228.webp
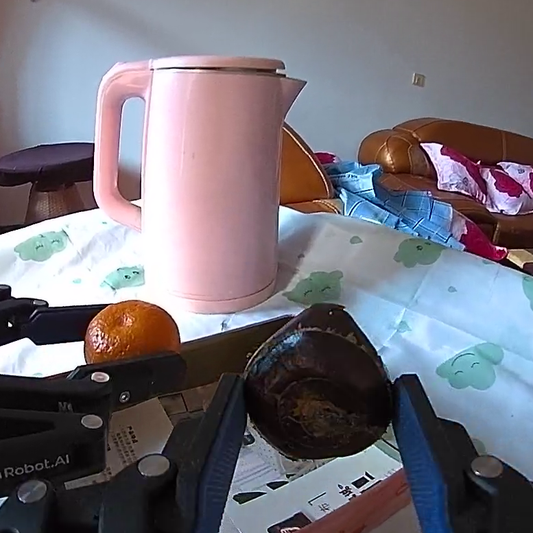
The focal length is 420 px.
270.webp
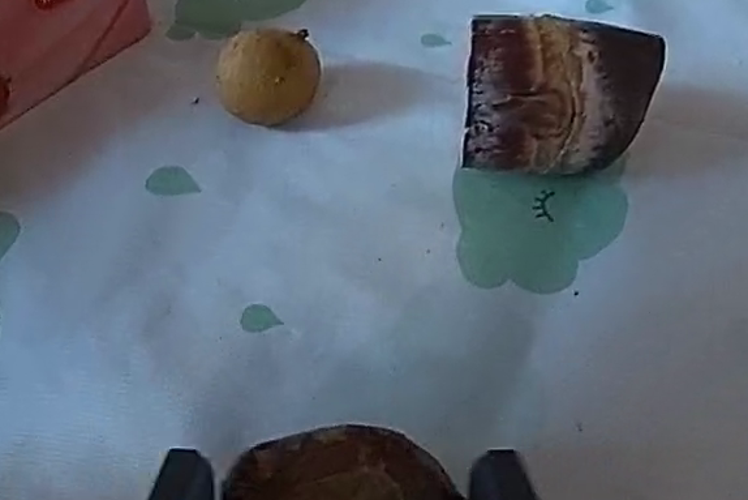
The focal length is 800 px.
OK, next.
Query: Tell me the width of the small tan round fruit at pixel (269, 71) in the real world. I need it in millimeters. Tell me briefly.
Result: About 28 mm.
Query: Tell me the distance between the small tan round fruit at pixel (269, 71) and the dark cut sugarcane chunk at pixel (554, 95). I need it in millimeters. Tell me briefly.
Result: About 74 mm.
